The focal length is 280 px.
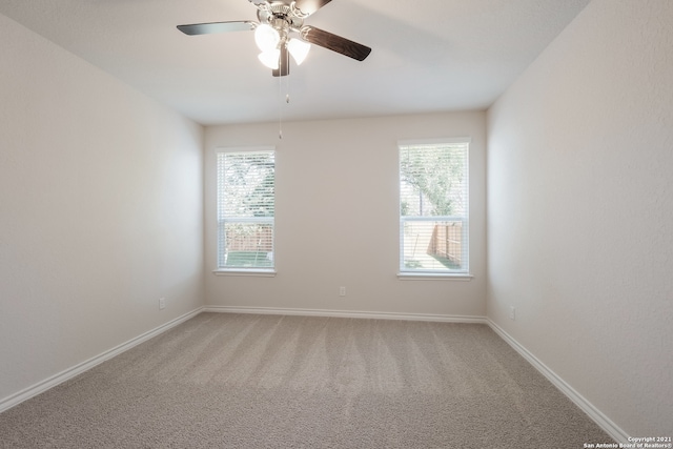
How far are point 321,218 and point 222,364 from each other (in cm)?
192

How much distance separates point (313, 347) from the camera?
269 cm

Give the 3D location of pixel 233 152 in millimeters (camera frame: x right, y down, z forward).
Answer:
(-1389, -969, 3754)

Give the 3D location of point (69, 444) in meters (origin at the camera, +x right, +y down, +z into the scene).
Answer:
(-1.45, 1.20, 1.51)

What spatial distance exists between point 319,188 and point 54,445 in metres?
2.96

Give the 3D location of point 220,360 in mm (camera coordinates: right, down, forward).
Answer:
(-1021, 1191, 2434)

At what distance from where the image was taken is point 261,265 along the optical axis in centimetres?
376

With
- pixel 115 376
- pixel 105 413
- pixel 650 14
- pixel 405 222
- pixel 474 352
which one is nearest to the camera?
pixel 650 14

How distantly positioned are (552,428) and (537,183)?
1.70 meters

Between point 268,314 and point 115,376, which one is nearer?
point 115,376

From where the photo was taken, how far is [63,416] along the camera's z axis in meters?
1.72

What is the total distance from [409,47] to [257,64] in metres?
1.24

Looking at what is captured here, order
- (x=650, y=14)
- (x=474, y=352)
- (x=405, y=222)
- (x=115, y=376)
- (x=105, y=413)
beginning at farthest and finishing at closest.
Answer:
(x=405, y=222), (x=474, y=352), (x=115, y=376), (x=105, y=413), (x=650, y=14)

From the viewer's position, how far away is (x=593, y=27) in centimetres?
166

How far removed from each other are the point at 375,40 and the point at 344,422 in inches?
101

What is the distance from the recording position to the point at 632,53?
1417 mm

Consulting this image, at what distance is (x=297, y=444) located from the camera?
1.51m

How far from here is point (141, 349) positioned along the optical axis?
265 centimetres

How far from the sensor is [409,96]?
2.90m

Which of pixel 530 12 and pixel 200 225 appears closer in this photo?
pixel 530 12

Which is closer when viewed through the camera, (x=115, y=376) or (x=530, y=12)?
(x=530, y=12)

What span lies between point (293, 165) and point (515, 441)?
326cm

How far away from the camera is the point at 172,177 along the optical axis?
324 cm
